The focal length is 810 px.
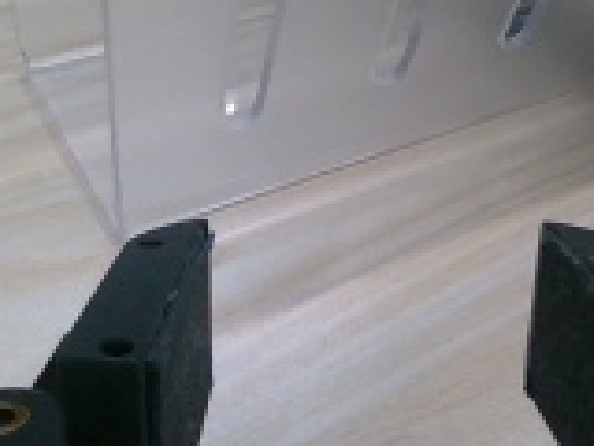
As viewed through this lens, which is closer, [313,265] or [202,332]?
[202,332]

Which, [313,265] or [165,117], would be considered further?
[313,265]

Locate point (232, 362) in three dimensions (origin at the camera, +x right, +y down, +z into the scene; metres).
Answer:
(-0.014, 0.030, 0.171)

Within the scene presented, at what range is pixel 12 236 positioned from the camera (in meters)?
0.18

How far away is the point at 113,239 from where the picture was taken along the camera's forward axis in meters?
0.19

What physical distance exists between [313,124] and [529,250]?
64 mm

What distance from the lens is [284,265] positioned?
0.19 m

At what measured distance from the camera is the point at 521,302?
0.19 meters

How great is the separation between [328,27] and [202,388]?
0.09 metres

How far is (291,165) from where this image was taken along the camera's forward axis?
7.77 inches

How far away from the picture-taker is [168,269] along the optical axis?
3.86 inches

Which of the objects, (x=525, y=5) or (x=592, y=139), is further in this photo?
(x=592, y=139)

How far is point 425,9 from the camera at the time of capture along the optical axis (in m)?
0.18

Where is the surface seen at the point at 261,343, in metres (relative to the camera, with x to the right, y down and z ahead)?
(-0.008, 0.027, 0.175)

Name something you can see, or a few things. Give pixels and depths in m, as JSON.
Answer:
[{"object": "rack", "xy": [276, 50], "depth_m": 0.164}]

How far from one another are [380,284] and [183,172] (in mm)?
52

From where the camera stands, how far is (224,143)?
0.584 ft

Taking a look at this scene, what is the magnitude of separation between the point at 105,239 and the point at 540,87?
0.13 metres
